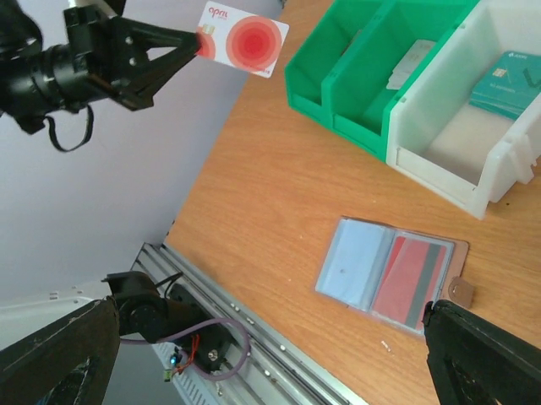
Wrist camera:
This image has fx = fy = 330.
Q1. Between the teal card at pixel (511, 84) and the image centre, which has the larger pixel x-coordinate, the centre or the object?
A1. the object

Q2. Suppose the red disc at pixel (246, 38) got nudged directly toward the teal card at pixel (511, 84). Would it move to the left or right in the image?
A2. right

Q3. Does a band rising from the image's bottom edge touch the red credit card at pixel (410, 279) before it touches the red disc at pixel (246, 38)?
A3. yes

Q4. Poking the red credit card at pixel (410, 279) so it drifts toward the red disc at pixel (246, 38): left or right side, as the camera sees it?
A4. right

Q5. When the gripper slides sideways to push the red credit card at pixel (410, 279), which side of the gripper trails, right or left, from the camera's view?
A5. left

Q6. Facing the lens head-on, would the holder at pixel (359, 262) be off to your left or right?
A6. left

